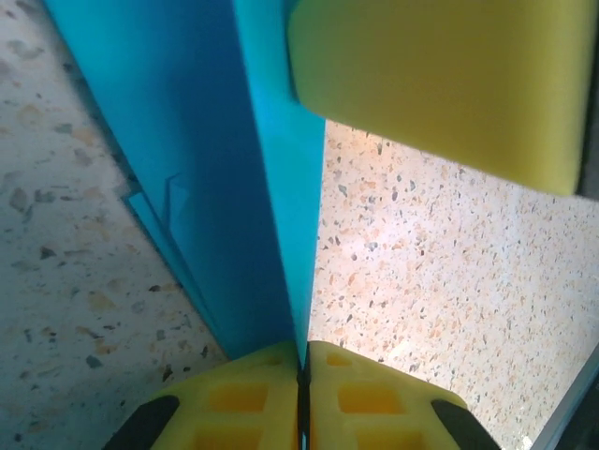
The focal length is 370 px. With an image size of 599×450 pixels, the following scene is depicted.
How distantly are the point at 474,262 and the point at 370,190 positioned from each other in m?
0.076

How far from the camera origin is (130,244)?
0.236 ft

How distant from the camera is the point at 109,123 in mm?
64

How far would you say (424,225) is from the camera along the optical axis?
0.432 feet

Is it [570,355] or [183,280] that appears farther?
[570,355]

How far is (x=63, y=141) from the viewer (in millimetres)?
63

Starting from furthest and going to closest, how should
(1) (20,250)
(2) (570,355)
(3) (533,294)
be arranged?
(2) (570,355) > (3) (533,294) > (1) (20,250)

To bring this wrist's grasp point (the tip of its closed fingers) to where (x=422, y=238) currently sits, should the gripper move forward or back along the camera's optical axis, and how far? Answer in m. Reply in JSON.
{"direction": "forward", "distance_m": 0.039}

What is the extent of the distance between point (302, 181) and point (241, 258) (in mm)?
21

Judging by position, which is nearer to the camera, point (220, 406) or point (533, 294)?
point (220, 406)

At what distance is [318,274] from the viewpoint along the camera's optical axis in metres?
0.103

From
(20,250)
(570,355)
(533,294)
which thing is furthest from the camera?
(570,355)

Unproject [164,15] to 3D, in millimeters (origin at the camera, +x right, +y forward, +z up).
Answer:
(-23, 62, 36)

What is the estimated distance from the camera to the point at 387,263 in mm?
121

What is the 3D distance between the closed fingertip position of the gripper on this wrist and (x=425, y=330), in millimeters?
67

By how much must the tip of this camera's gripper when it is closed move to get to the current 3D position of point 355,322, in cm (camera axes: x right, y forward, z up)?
(1.6, 2.2, 0.3)

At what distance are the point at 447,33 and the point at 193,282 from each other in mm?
65

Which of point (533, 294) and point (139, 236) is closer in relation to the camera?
point (139, 236)

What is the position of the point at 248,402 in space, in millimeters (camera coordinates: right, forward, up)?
(-10, 69, -34)

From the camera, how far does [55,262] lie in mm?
64

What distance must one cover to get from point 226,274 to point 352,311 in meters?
0.050

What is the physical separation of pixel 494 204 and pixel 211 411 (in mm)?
151

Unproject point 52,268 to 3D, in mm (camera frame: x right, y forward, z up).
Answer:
(-44, 64, -8)

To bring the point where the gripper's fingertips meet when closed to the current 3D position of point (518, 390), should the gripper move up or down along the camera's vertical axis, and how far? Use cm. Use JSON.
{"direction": "down", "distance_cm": 6.1}

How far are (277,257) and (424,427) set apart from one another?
0.139 ft

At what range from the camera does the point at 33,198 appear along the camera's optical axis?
6.1 centimetres

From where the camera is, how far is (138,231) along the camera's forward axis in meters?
0.073
